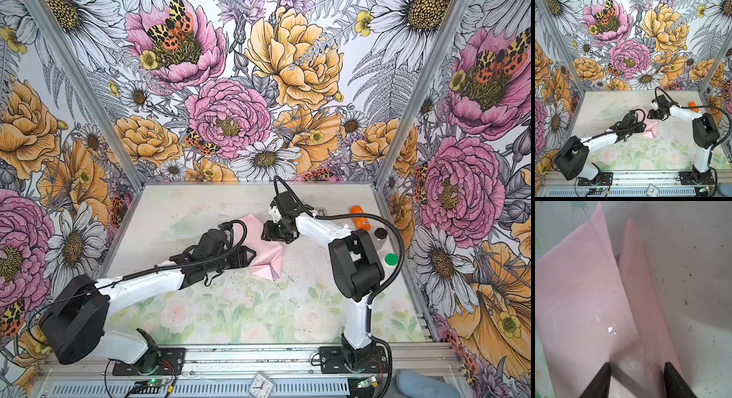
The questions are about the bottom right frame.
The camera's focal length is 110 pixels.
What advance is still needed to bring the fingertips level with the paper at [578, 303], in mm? approximately 31 mm
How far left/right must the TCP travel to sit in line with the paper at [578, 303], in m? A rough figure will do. left: 0.05 m
